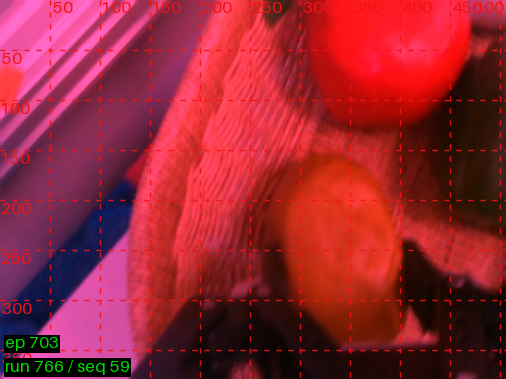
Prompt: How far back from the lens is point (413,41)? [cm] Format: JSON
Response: {"value_cm": 19.1}

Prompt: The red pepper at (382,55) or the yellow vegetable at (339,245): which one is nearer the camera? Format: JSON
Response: {"value": "yellow vegetable"}

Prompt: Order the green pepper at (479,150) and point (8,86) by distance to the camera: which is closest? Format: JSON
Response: {"value": "green pepper at (479,150)"}

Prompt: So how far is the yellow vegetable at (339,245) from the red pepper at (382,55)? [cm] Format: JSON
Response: {"value_cm": 8.0}

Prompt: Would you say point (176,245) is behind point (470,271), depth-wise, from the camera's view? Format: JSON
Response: {"value": false}

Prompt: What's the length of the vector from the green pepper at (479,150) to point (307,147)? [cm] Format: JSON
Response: {"value_cm": 8.3}

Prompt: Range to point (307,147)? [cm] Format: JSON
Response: {"value_cm": 24.7}

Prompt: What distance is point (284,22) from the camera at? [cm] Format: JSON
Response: {"value_cm": 24.4}

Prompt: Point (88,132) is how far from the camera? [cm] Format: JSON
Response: {"value_cm": 48.1}

